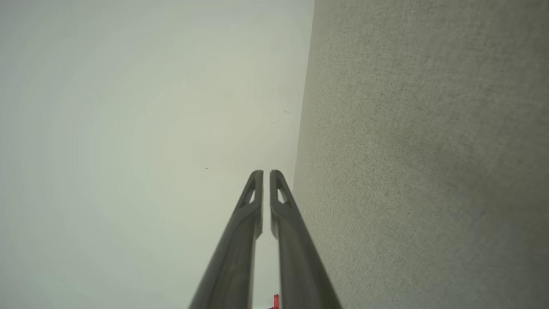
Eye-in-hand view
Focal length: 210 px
The spot at (270, 147) lies at roughly 643 millimetres from the camera.
The z-distance from the camera to the spot at (487, 192) is 101 millimetres.
Between the spot at (135, 129) and the spot at (136, 286), the one more in the foreground is the spot at (135, 129).
Along the optical axis, the spot at (115, 168) is offset behind the spot at (110, 98) by 93 millimetres.
The range from the camera to the spot at (428, 101) is 130 millimetres.
Straight-line distance, the spot at (135, 129) to the spot at (270, 147): 384 millimetres.
